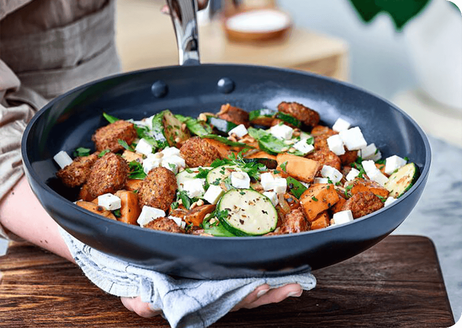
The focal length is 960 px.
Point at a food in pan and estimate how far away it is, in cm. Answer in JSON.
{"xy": [235, 172], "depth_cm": 63.0}
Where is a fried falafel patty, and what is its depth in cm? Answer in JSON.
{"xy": [107, 175], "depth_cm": 64.2}
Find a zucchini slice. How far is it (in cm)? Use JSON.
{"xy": [247, 212], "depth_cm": 59.1}
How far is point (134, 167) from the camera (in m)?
0.674
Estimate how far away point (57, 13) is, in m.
0.835
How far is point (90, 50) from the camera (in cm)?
88.5
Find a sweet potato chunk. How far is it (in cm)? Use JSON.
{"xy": [367, 187], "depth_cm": 63.8}
